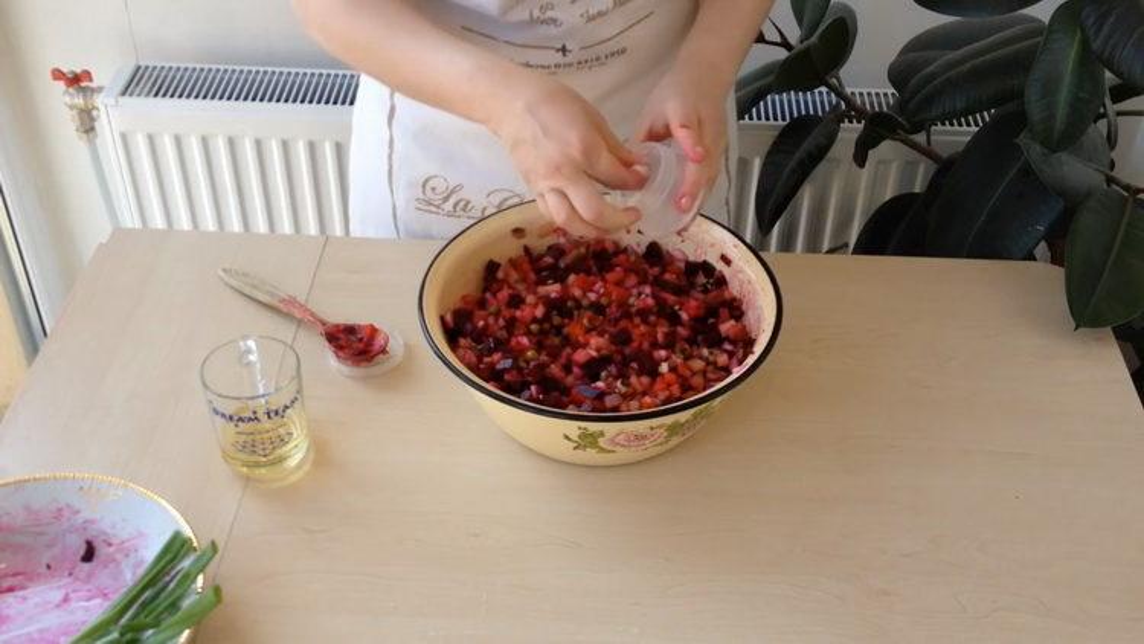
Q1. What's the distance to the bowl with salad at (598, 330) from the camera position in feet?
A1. 4.7 feet

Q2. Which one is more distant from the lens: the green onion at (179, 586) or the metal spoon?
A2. the metal spoon

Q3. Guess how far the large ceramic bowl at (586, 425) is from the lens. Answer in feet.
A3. 4.3 feet

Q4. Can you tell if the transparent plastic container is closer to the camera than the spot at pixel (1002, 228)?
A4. yep

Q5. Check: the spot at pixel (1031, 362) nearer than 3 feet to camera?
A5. nope

